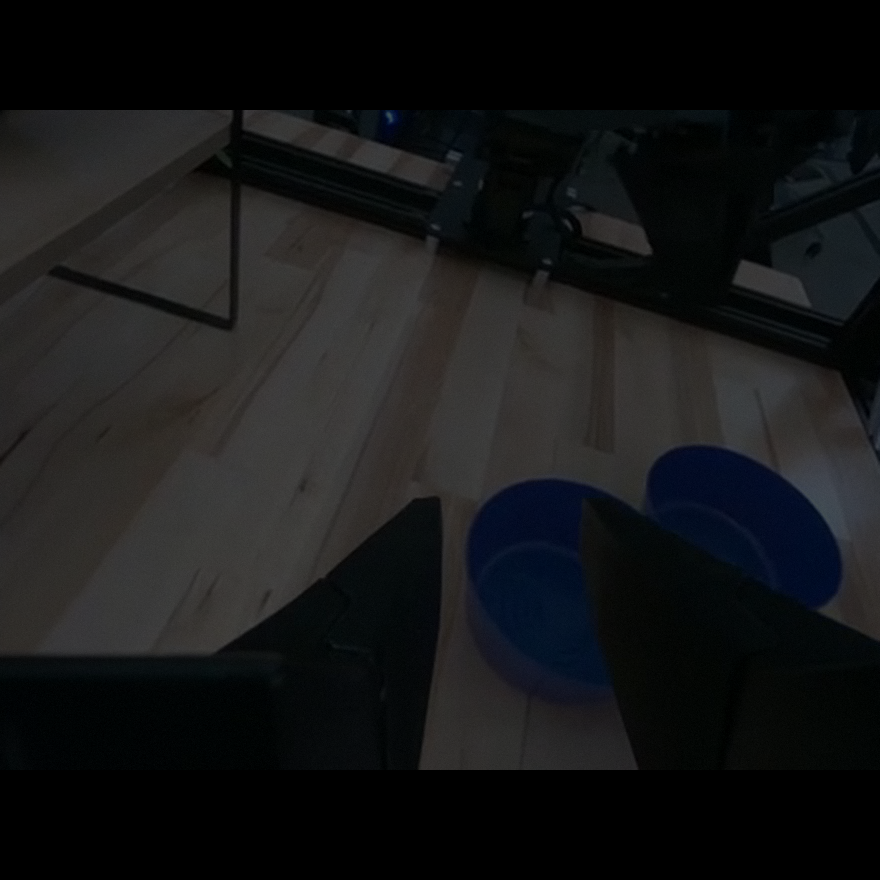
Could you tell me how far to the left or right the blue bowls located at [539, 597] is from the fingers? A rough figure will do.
right: 35 mm
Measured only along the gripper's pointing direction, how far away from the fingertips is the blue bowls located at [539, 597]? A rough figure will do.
about 215 mm
